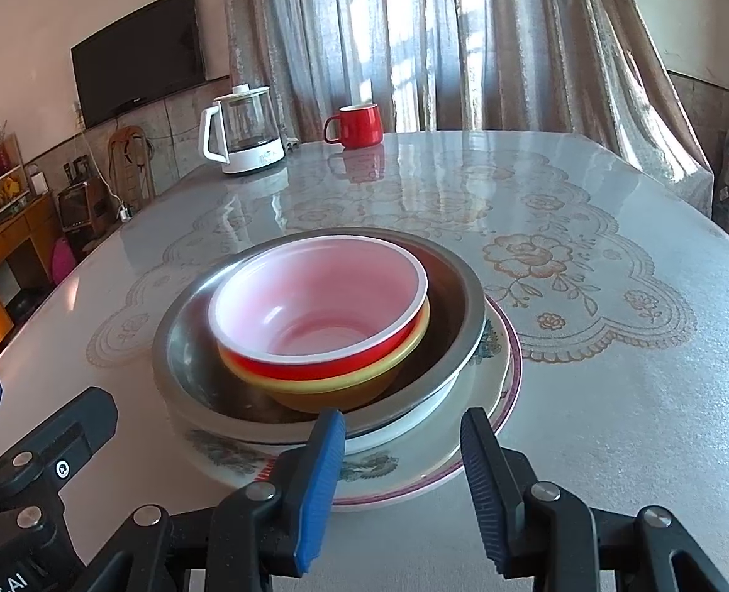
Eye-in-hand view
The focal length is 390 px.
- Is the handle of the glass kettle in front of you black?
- No, the glass kettle's handle is white.
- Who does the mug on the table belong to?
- I can't tell from the photo who owns the mug.
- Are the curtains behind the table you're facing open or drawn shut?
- Drawn shut.
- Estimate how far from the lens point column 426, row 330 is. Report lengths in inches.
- Looks like 7.2 in.
